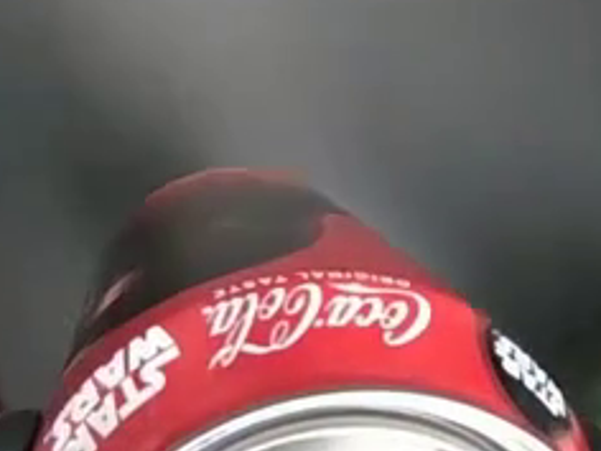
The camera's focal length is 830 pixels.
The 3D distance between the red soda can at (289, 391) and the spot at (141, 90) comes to 18.4 cm.
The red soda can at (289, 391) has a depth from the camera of 7.4 cm.
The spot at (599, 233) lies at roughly 29.8 cm from the camera.
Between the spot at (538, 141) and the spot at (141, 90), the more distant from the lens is the spot at (538, 141).
